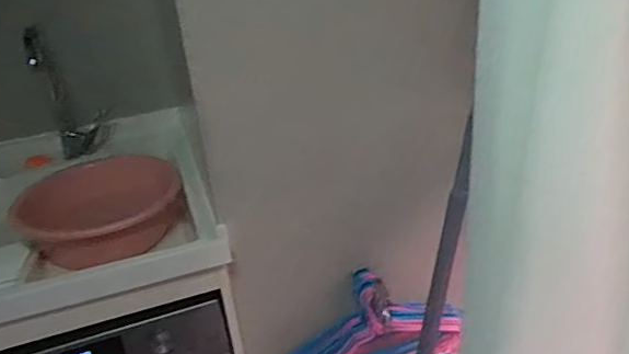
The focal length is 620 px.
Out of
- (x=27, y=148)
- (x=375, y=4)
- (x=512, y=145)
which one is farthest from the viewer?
(x=27, y=148)

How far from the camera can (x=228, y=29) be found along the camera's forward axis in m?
1.01

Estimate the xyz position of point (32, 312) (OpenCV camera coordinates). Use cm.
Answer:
(-51.4, 24.7, 113.3)

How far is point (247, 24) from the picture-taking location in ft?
3.38

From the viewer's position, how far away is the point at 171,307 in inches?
48.11

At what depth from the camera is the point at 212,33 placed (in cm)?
101.4

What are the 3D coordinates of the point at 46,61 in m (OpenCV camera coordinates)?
(-0.593, -0.254, 1.373)

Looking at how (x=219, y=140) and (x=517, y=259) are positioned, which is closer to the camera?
(x=517, y=259)

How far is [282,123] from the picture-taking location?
113.7cm

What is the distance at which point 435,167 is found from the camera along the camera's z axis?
1.29m

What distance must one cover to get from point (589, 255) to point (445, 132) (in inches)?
23.33

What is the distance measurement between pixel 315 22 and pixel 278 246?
44.3cm

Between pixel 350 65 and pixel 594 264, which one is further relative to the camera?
pixel 350 65

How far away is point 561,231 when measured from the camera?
0.69 m

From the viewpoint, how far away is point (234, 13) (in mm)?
1003

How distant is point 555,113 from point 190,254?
29.65 inches

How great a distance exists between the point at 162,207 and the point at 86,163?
1.230 ft

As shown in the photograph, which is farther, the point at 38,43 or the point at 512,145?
the point at 38,43

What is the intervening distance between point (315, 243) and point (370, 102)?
1.027 feet

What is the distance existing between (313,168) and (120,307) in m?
0.45

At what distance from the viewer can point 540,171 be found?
0.65 meters

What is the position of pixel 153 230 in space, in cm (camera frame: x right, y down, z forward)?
(-33.7, 11.2, 130.2)

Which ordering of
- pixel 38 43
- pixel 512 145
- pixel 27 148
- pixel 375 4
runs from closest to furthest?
1. pixel 512 145
2. pixel 375 4
3. pixel 38 43
4. pixel 27 148
